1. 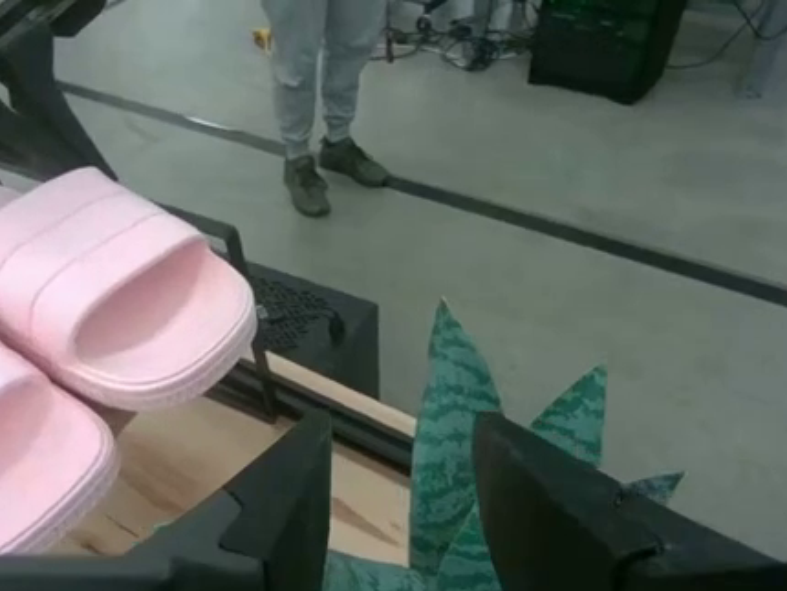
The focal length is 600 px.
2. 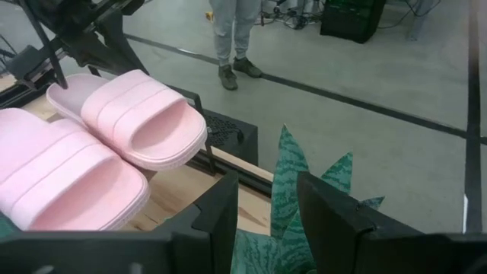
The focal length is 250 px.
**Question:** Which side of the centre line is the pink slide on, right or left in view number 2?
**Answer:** left

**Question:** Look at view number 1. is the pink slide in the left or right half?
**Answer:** left

